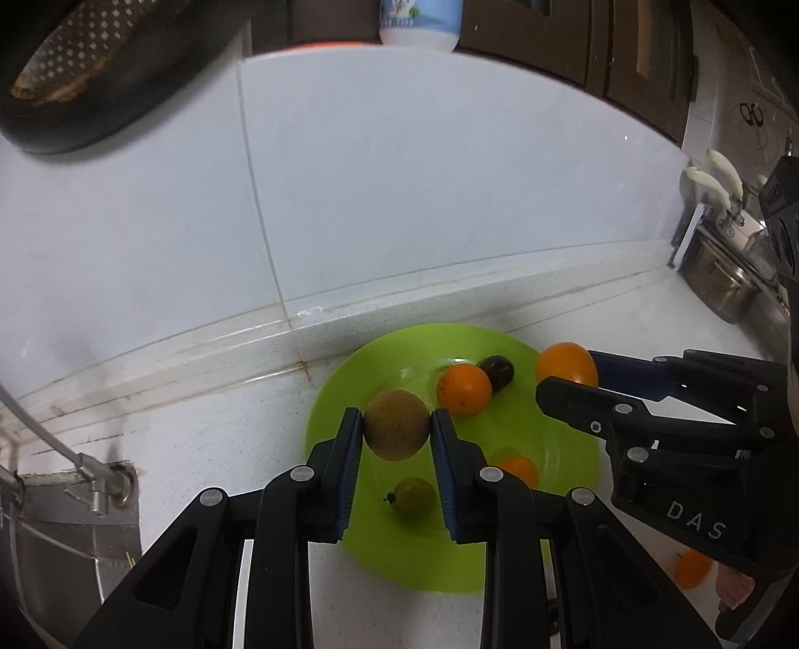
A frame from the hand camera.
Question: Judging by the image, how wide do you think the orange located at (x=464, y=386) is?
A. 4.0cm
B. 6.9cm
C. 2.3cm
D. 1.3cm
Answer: A. 4.0cm

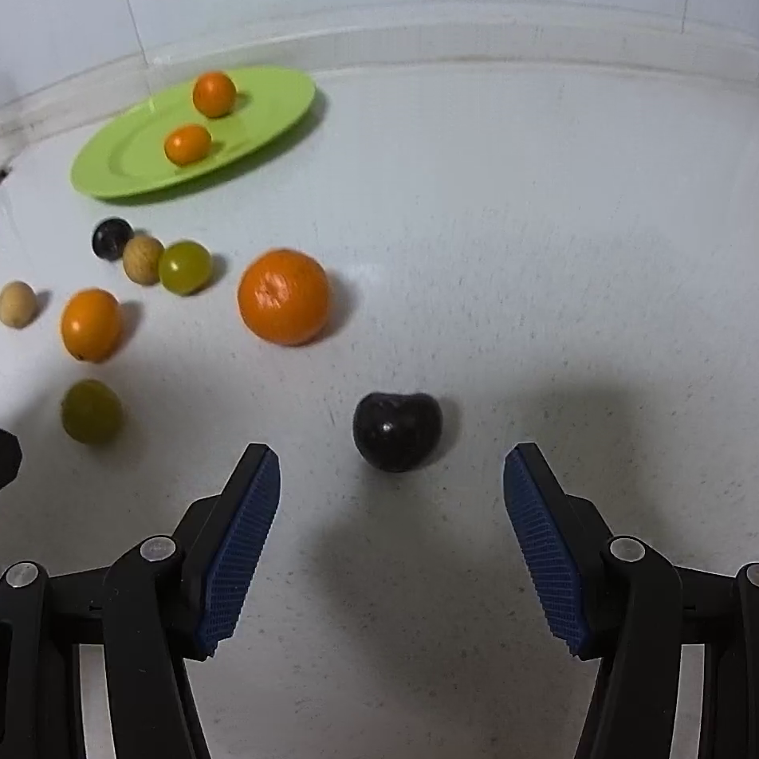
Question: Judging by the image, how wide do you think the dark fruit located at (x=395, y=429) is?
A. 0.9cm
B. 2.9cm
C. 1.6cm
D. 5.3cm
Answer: B. 2.9cm

